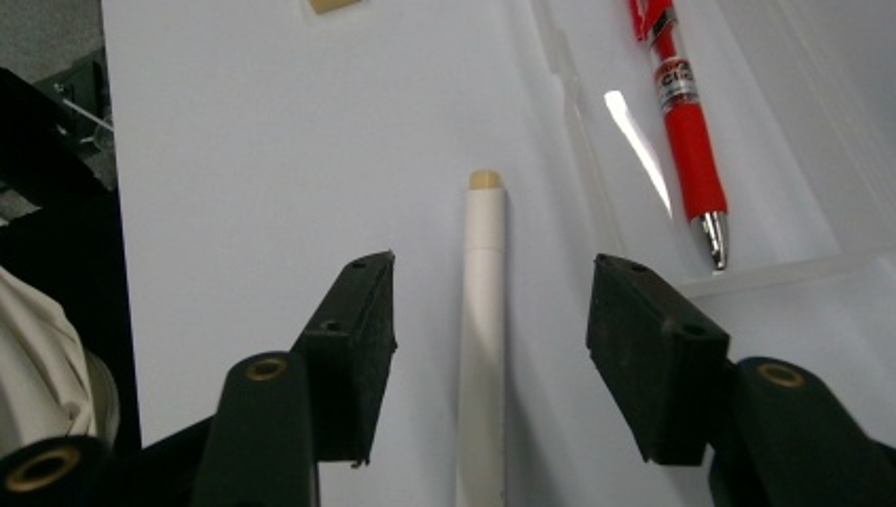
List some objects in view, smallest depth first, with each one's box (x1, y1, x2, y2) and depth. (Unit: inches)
red pen: [628, 0, 729, 270], 5.2 in
clear plastic tray: [530, 0, 896, 296], 5.7 in
beige fabric bag: [0, 268, 118, 458], 10.3 in

